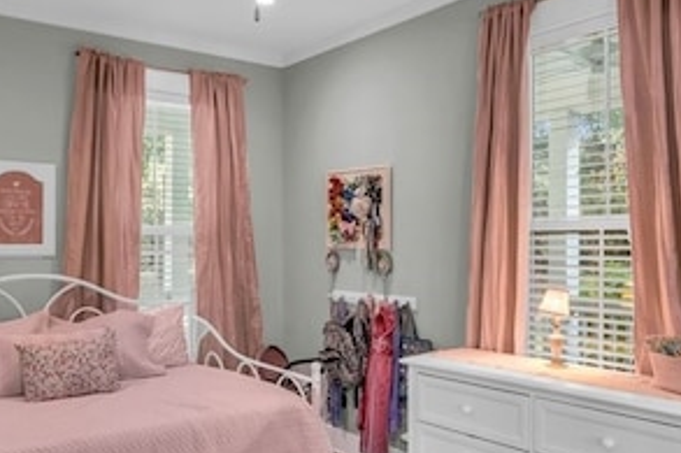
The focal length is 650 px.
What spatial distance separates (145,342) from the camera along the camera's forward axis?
3.60m

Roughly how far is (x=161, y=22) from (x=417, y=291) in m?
2.31

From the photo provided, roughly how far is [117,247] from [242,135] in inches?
47.5

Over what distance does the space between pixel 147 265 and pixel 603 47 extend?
2965 millimetres

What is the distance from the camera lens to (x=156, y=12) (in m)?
3.94

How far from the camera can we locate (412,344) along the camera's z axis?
146 inches

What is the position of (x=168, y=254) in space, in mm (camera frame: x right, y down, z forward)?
(-1158, 189, 4358)

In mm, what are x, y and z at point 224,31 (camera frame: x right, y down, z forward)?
(-771, -1286, 4314)

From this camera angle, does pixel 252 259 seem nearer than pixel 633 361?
No

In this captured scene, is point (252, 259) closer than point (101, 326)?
No

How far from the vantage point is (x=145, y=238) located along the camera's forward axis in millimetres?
4263

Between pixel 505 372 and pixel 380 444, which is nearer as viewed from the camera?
pixel 505 372

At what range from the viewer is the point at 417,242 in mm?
3833

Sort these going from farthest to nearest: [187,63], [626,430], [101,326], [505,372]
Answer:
1. [187,63]
2. [101,326]
3. [505,372]
4. [626,430]

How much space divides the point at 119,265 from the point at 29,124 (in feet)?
3.24

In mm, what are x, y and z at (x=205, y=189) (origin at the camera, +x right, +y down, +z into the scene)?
(-921, -251, 4427)

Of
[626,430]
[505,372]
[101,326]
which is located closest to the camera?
[626,430]

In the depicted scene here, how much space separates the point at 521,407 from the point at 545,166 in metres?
1.21

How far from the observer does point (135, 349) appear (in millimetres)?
3532

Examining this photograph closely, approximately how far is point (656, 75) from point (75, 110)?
3135 millimetres

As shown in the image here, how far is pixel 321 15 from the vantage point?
4.03 metres

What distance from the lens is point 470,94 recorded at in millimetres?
3554

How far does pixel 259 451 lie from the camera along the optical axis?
297 cm
